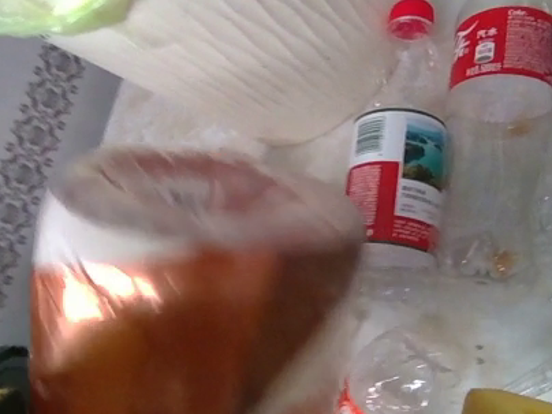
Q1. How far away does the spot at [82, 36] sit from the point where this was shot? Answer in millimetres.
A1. Its depth is about 336 millimetres.

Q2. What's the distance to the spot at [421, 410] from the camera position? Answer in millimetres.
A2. Its depth is about 312 millimetres.

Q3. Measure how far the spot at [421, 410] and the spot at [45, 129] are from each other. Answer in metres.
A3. Around 0.665 metres.

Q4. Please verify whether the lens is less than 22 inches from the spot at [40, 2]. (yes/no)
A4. yes

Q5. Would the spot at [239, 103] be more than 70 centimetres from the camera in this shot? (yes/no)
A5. no

